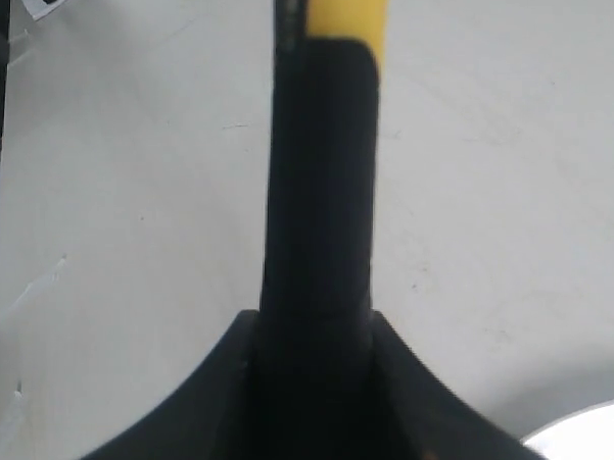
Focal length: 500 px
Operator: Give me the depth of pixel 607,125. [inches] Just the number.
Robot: 12
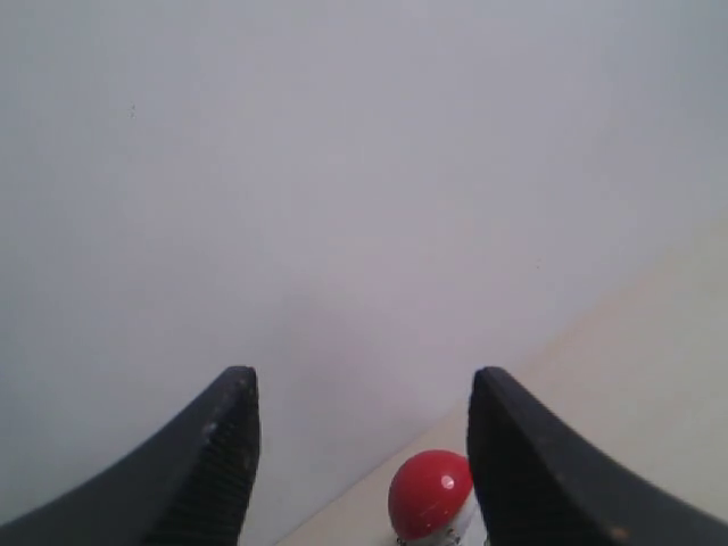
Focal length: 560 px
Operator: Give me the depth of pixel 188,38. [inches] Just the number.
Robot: 22
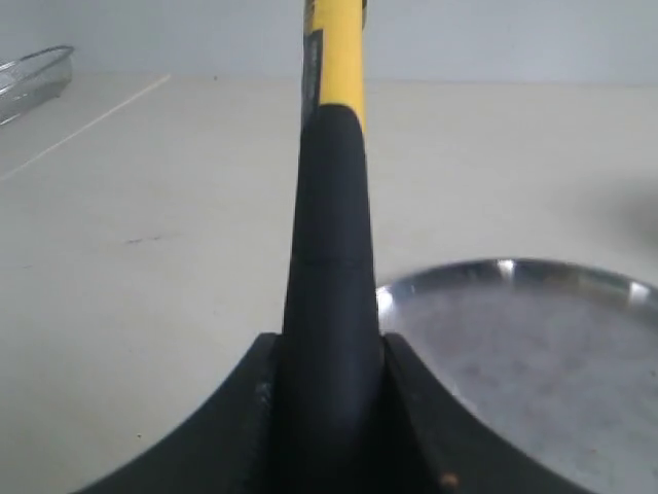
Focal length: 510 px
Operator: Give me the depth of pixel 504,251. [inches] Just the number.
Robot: 14
